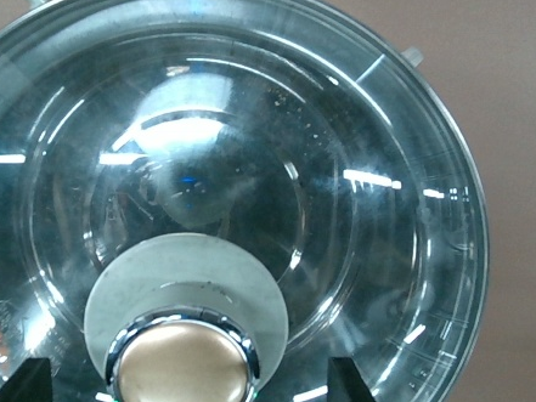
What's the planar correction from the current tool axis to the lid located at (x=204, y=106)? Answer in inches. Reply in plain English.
Shift it 0.2 inches right and 3.7 inches up.
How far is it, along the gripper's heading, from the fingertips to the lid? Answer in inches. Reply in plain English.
1.5 inches.
